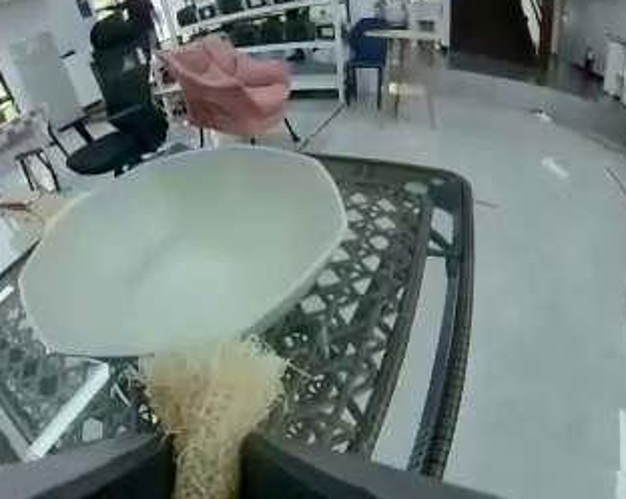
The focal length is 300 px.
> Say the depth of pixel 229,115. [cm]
approximately 179.2cm
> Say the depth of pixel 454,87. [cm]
approximately 323.3cm
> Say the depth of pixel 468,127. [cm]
approximately 258.2cm
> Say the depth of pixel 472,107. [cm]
approximately 306.1cm
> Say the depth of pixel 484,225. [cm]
approximately 154.5cm
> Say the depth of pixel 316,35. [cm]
approximately 295.8cm
